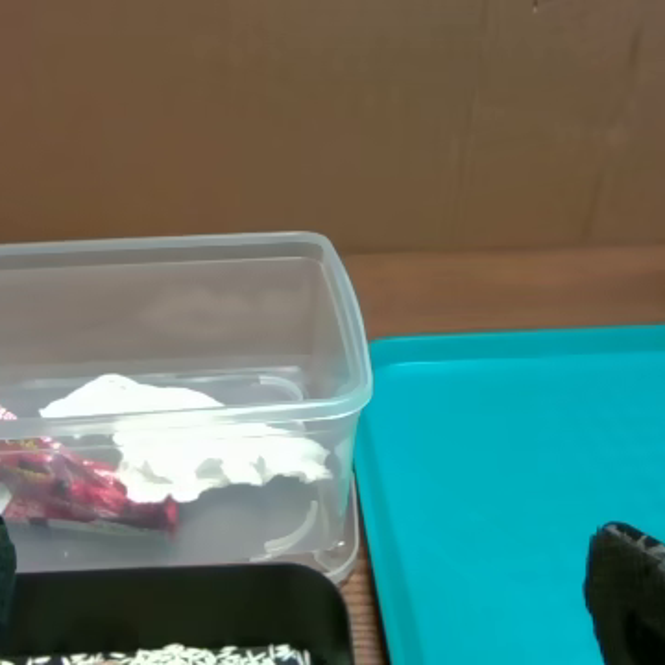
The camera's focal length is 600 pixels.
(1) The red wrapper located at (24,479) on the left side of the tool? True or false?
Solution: True.
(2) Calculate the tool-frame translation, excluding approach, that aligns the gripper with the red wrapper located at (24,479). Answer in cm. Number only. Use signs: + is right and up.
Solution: [-12, -9]
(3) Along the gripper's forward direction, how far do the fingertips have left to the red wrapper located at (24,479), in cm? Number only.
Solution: 13
